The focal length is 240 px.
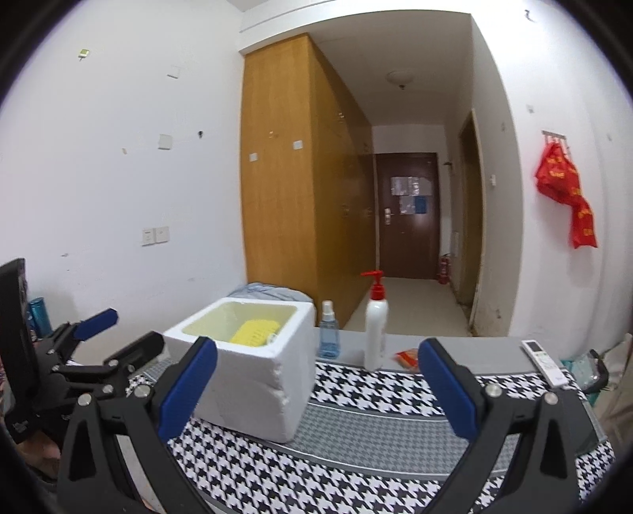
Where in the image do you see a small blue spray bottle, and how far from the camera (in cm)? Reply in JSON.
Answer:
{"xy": [328, 336], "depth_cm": 51.1}

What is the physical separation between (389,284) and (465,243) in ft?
4.77

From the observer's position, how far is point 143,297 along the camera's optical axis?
1021 millimetres

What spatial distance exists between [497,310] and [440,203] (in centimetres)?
254.7

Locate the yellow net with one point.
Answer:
[253,333]

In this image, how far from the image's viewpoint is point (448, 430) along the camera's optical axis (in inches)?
10.45

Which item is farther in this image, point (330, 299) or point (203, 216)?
point (330, 299)

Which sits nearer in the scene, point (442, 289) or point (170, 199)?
point (170, 199)

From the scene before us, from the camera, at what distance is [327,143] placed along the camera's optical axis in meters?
1.68

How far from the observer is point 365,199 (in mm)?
3003

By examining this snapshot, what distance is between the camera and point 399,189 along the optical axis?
3.59 meters

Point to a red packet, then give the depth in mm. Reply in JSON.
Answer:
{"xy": [408, 358], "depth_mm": 451}

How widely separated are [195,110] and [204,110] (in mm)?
80

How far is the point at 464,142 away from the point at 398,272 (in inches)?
92.52

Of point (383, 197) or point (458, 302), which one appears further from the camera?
point (383, 197)

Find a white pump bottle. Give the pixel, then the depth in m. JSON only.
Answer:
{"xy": [376, 324], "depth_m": 0.429}

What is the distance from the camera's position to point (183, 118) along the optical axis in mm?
1101

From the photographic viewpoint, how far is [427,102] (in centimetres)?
240.1

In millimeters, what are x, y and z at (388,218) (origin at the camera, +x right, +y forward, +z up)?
(1164, 3765, 816)

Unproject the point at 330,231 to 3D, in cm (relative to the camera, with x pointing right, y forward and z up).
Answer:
(10.3, 182.3, 28.8)

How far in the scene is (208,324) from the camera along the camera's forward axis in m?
0.37

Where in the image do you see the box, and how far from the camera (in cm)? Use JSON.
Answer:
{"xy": [253, 364], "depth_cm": 25.1}

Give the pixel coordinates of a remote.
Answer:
[544, 362]
